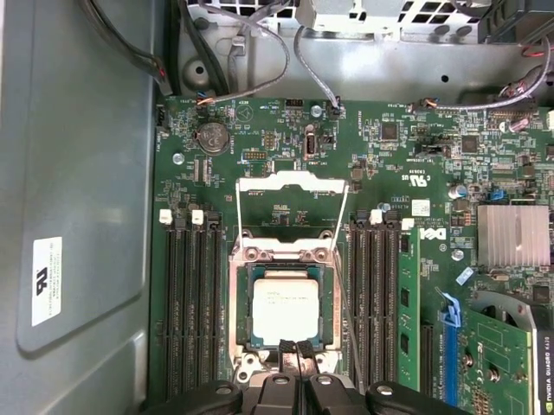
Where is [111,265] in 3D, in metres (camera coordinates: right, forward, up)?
(-0.087, 0.178, -0.028)

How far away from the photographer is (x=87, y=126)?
0.152 metres

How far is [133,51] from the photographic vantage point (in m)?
0.174

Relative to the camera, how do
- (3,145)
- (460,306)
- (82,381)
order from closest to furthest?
(3,145) < (82,381) < (460,306)

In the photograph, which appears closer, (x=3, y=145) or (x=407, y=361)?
(x=3, y=145)

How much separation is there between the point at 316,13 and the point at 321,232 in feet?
0.432

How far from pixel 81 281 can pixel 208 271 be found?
9.2 cm

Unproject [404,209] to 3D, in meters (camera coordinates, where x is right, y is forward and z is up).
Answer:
(0.089, 0.239, 0.001)

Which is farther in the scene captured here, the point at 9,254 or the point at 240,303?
the point at 240,303

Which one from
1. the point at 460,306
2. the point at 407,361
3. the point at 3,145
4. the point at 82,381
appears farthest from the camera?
the point at 460,306

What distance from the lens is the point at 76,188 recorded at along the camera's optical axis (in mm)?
143

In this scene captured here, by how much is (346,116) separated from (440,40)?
10.2 cm

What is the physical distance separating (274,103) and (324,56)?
5.8cm

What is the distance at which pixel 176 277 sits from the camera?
230 millimetres

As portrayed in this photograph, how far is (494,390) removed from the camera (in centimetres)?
18.9

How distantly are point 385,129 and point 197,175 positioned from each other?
0.135 metres

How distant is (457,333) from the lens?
22.4 centimetres

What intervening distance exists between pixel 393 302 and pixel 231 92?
0.189 metres

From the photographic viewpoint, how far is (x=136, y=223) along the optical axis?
212 millimetres

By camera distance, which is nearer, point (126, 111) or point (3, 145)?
point (3, 145)

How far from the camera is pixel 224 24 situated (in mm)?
256

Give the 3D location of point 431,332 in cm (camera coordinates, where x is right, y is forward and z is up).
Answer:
(10.3, 22.7, -8.1)

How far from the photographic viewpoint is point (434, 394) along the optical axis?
234 mm
